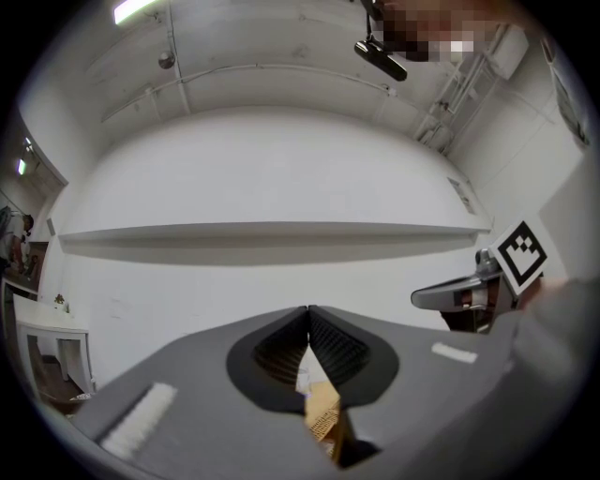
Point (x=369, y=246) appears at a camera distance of 79.7 centimetres.
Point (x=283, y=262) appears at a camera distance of 68.9 centimetres.
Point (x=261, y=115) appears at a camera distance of 106.6 centimetres.
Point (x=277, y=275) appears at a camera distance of 66.0 centimetres.
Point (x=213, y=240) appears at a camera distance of 67.9 centimetres.
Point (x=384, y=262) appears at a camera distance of 76.4 centimetres.
